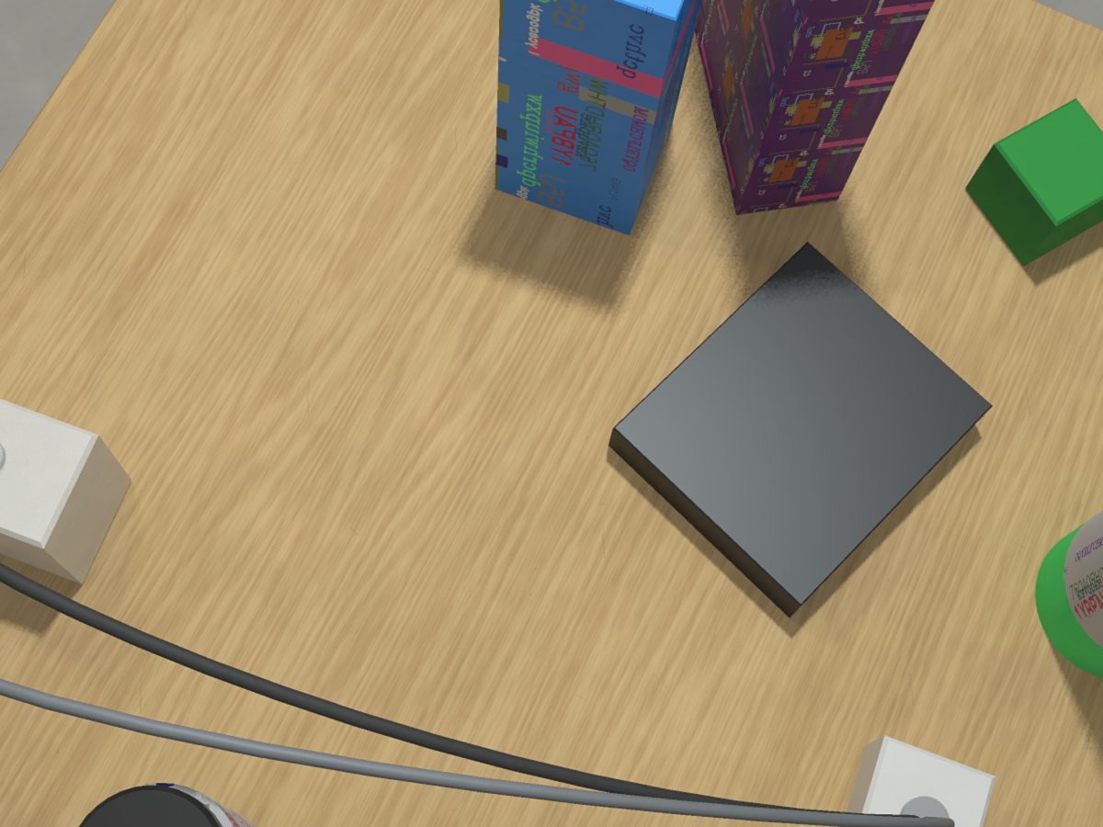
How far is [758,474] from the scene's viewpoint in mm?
749

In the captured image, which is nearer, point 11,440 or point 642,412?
point 11,440

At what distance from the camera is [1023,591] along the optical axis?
76.7 centimetres

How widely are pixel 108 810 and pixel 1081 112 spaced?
55.9cm

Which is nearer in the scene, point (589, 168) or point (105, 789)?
point (105, 789)

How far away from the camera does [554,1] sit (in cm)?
64.4

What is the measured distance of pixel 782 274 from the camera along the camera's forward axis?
0.78 m

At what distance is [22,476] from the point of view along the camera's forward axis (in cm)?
68.6

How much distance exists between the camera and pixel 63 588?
0.75 m

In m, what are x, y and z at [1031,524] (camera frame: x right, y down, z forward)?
(0.234, 0.054, 0.777)

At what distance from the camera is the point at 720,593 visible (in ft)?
2.49

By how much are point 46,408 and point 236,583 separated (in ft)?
0.42

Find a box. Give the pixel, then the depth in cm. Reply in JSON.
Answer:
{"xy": [797, 427], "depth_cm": 75.7}

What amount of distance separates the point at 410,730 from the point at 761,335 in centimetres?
30.2

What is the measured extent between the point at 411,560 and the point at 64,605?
0.801 ft

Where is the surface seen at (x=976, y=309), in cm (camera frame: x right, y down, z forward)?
(21.7, -5.3, 81.2)

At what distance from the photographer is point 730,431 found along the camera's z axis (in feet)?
2.48
